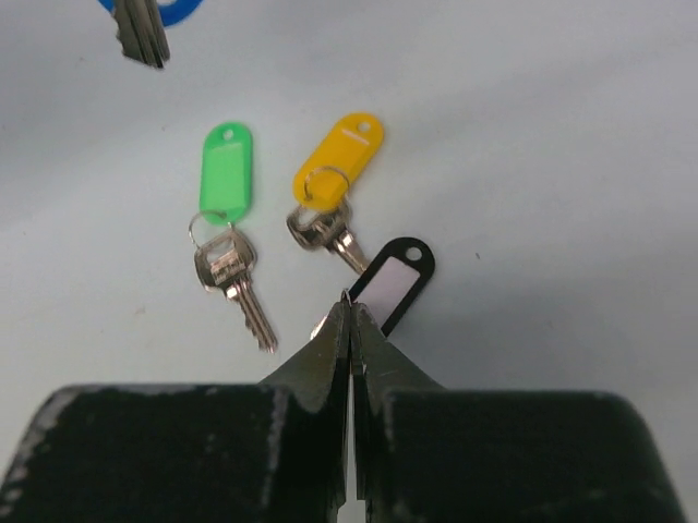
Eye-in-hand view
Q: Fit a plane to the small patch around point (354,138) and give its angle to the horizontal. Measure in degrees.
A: Around 6 deg
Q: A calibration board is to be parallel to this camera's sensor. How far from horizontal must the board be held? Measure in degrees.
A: Around 17 deg
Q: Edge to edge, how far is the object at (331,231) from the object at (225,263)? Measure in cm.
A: Around 1.6cm
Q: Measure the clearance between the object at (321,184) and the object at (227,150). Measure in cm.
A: Around 1.8cm
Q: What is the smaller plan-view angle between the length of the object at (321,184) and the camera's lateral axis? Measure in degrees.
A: Around 56 deg
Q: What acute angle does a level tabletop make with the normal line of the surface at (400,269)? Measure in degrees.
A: Around 86 deg
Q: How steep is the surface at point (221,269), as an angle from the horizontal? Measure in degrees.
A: Around 3 deg
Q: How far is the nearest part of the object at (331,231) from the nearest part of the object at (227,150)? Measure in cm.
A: Around 1.7cm
